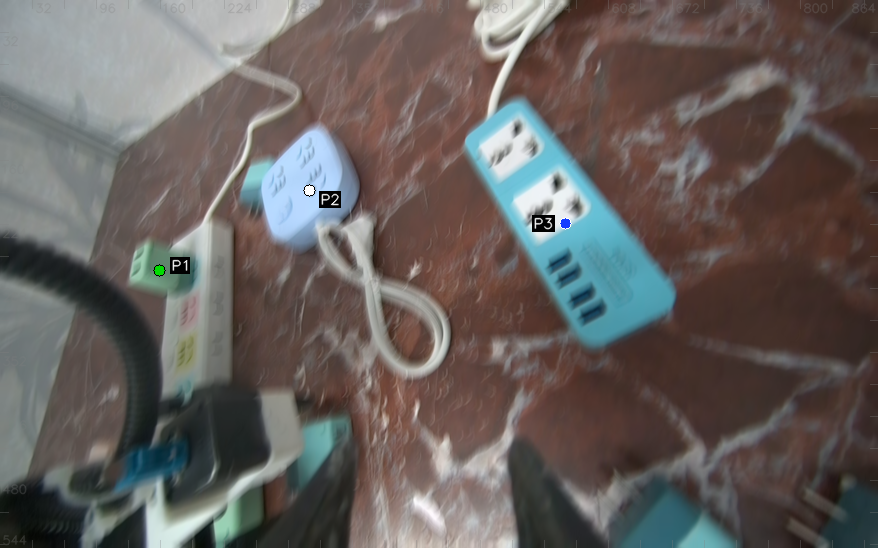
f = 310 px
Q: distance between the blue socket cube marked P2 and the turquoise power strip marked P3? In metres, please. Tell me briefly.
Close to 0.228 m.
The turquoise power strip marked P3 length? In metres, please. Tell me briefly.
Best guess, 0.157 m.
